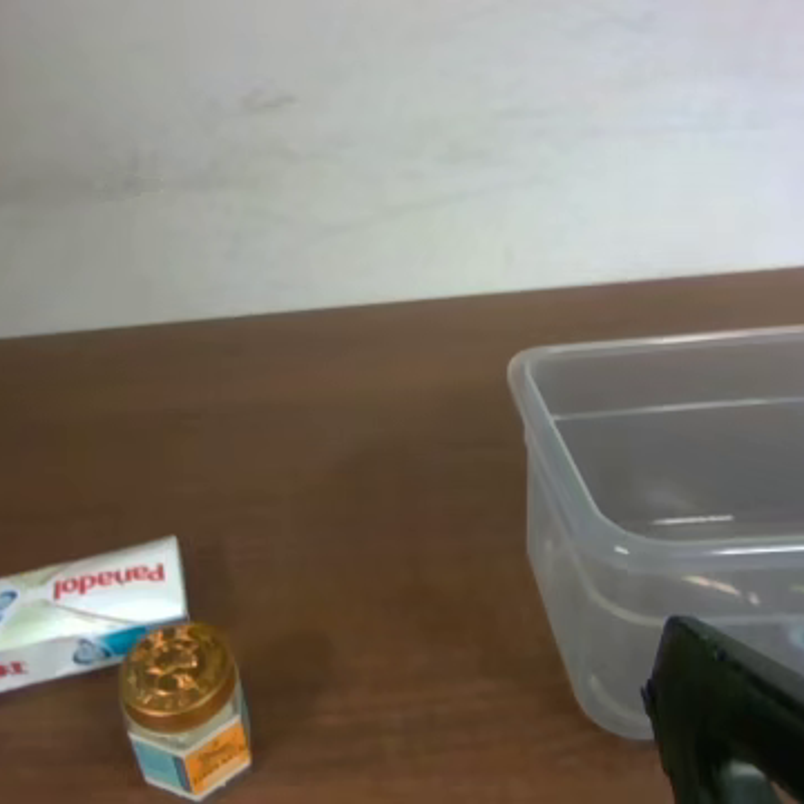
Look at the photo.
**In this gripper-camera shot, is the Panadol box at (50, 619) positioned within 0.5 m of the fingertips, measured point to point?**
yes

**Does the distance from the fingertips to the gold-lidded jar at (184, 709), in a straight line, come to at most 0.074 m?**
no

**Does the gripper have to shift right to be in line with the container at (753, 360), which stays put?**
yes

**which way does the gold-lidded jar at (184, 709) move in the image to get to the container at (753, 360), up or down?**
up

